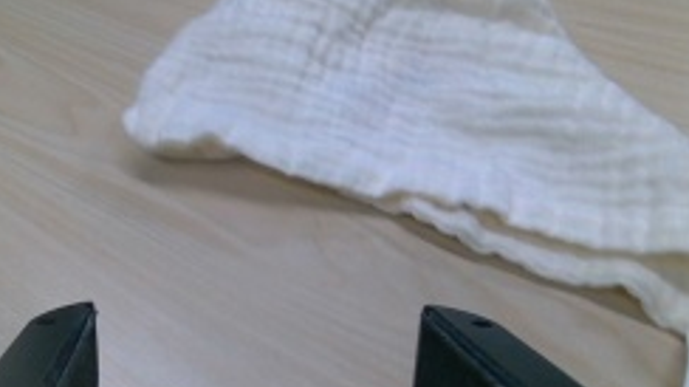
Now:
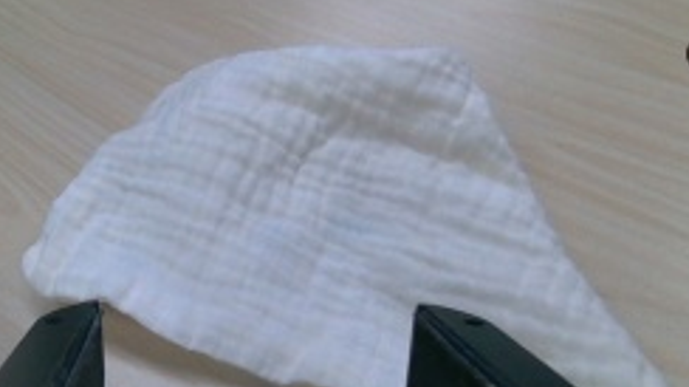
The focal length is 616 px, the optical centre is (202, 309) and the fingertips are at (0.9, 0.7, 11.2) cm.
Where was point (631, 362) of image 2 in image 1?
[683, 141]
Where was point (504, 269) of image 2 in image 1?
[560, 91]
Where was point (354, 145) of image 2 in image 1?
[411, 15]
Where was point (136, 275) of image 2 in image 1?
[233, 121]
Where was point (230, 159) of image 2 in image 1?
[306, 25]
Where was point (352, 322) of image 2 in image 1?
[429, 150]
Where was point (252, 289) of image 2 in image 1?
[339, 126]
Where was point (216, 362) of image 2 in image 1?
[316, 182]
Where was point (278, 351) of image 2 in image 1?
[369, 171]
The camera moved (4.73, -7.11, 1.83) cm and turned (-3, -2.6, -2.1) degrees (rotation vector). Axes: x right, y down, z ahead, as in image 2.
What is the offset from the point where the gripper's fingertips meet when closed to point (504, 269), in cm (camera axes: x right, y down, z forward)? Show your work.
Same point in image 1: (560, 91)
Lens distortion: small
Corrected for the turn = (560, 91) rotated by (3, 2.6, 2.1) degrees = (615, 62)
Disparity in y = 62 - 269 = -207 px
Pixels from centre = 62 - 309 = -247 px
Depth = (focal length · move down - pixels from centre · move ahead) / disparity = (616 · (-7.11) - (-247) · 1.83) / (-207) = (-4379.76 - (-452.01)) / (-207) = -3927.75 / (-207) = 19.0 cm
Right of the camera = (x - centre x) · depth / focal length = (504 - 202) · 19.0 / 616 = 9.3 cm
Down from the camera = (y - centre y) · depth / focal length = (269 - 309) · 19.0 / 616 = -1.2 cm
From the fingertips = (right, down, depth) - fingertips = (9.3, -1.2, 19.0) - (0.9, 0.7, 11.2) = (8.4, -1.9, 7.8) cm
Would the fingertips close on that exact spot? no
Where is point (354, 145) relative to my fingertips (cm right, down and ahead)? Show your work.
Same point in image 1: (411, 15)
Lens distortion: small
Corrected for the turn = (411, 15) rotated by (3, 2.6, 2.1) degrees = (461, -22)
Disparity in y = -22 - 145 = -167 px
Pixels from centre = -22 - 309 = -331 px
Depth = (focal length · move down - pixels from centre · move ahead) / disparity = (616 · (-7.11) - (-331) · 1.83) / (-167) = (-4379.76 - (-605.73)) / (-167) = -3774.03 / (-167) = 22.6 cm
Right of the camera = (x - centre x) · depth / focal length = (354 - 202) · 22.6 / 616 = 5.6 cm
Down from the camera = (y - centre y) · depth / focal length = (145 - 309) · 22.6 / 616 = -6.0 cm
From the fingertips = (right, down, depth) - fingertips = (5.6, -6.0, 22.6) - (0.9, 0.7, 11.2) = (4.7, -6.7, 11.4) cm
Would the fingertips close on that exact spot? no
